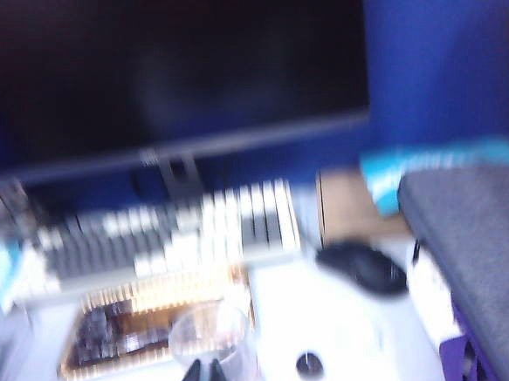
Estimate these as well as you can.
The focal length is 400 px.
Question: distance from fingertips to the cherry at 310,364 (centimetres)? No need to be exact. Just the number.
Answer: 37

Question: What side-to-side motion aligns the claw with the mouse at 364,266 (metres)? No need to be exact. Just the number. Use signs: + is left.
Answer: -0.15

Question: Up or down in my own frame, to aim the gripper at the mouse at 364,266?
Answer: down

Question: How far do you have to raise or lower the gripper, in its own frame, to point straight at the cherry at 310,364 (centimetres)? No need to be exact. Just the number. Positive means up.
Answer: -29

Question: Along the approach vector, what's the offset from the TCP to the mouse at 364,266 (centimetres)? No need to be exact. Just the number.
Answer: 32

